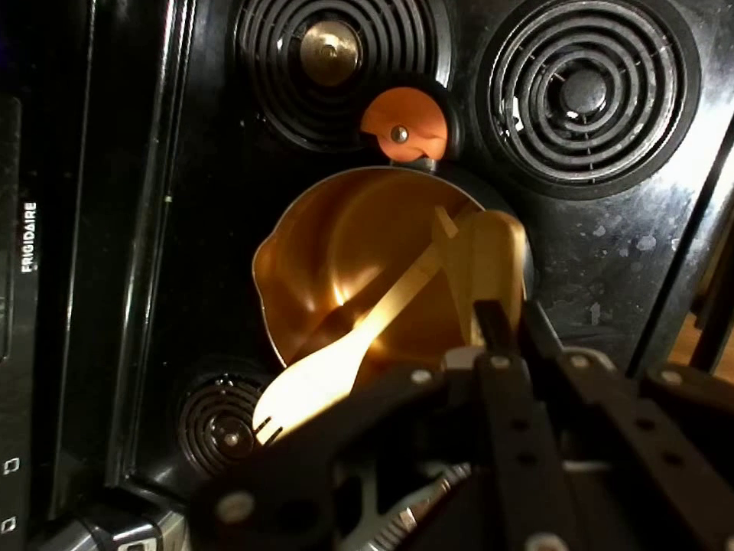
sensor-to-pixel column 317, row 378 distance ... 48.2 cm
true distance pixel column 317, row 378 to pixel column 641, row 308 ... 30.1 cm
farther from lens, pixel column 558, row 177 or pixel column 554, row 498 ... pixel column 558, row 177
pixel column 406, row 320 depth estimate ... 58.4 cm
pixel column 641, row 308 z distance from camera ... 50.3 cm
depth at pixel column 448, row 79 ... 51.3 cm
